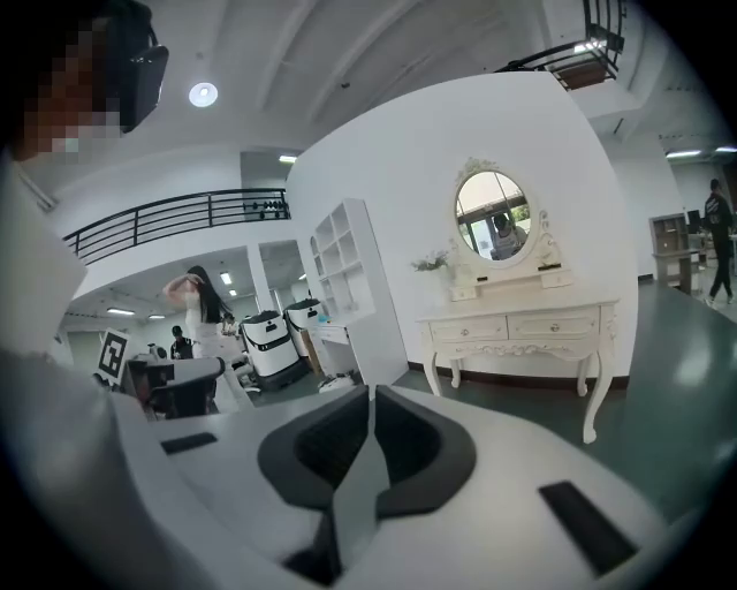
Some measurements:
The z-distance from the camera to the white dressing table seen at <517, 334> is 23.6 in.
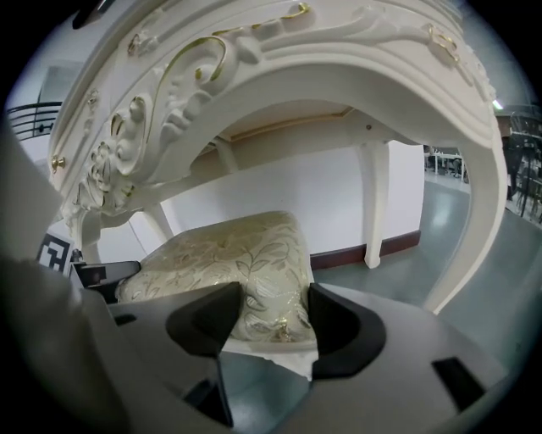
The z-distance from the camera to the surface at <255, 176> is 18.6 in.
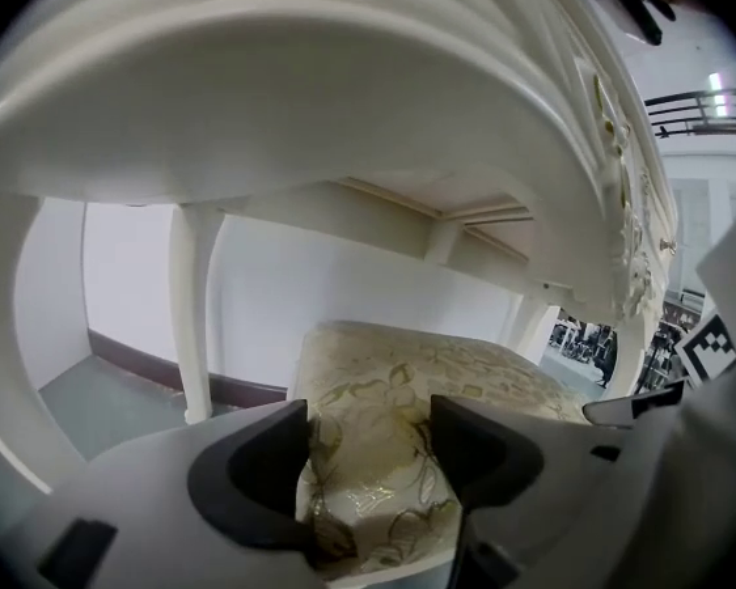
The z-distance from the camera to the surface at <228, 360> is 18.8 in.
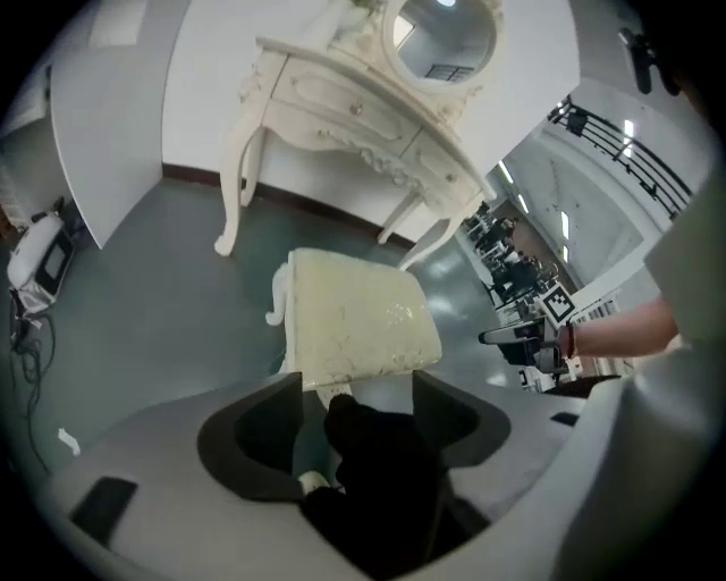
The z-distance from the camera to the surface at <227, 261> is 24.7 in.
